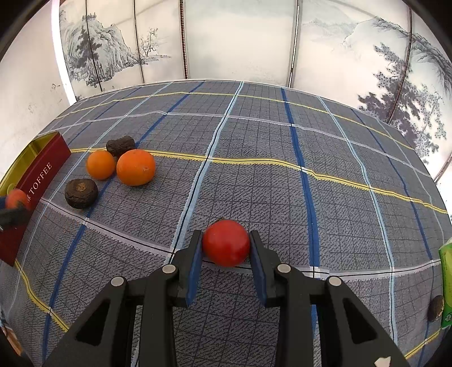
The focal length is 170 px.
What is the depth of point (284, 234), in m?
0.128
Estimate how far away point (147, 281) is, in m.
0.064
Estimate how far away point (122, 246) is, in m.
0.120
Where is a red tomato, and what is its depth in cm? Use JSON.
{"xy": [225, 240], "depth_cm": 9.9}
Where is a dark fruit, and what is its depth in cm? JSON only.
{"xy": [80, 191], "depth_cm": 13.0}
